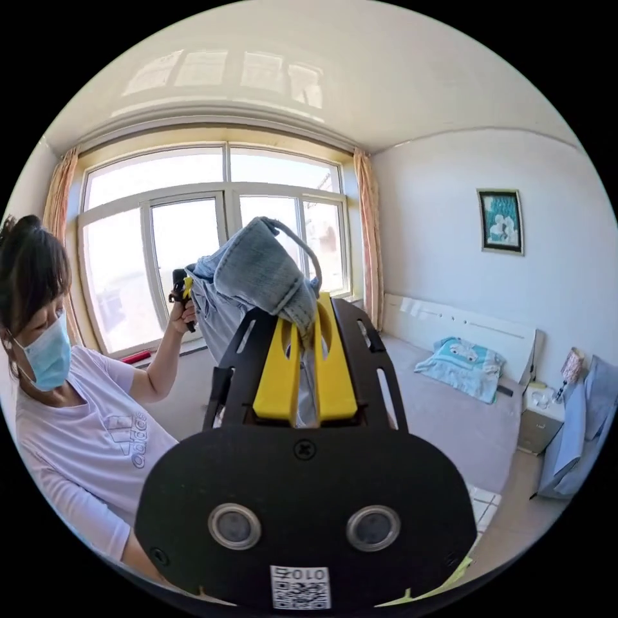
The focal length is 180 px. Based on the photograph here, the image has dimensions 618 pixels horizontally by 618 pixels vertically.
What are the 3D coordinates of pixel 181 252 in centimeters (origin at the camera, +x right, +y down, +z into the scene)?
(-132.1, -63.3, 154.2)

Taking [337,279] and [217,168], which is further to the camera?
[337,279]

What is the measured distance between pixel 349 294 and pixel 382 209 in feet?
5.16

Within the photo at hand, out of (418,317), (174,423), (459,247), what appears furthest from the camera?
(418,317)

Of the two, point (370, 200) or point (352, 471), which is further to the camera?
point (370, 200)

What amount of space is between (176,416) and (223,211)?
2.19 meters

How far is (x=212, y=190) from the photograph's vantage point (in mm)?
1517

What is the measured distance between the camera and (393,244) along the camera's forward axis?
2598 millimetres

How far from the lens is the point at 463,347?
1780 mm

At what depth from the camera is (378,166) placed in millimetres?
2281

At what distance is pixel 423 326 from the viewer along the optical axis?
2434 mm

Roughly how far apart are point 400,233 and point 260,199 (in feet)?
6.92

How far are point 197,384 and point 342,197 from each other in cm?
330.6

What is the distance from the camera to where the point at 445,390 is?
152.5 centimetres

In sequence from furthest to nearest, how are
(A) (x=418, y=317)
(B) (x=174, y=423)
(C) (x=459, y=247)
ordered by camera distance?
(A) (x=418, y=317)
(C) (x=459, y=247)
(B) (x=174, y=423)

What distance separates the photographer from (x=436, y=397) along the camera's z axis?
146.7cm

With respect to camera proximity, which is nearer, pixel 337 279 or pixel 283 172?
pixel 283 172

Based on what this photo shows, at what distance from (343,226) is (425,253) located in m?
1.41

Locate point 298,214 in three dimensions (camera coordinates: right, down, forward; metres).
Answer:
(-0.133, -1.371, 2.263)

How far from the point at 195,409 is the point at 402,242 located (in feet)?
11.31

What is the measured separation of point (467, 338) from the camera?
72.77 inches

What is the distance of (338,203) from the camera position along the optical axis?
2.65 metres

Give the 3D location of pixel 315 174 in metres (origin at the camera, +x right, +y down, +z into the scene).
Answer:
(0.124, -2.221, 2.366)
